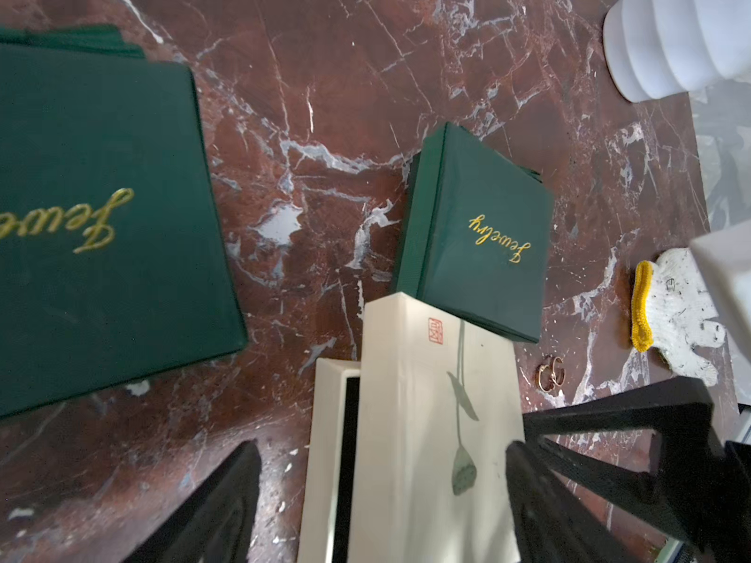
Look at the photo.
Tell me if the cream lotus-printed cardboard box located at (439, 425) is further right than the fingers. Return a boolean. True
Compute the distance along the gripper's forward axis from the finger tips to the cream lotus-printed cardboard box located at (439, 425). 1.6 cm
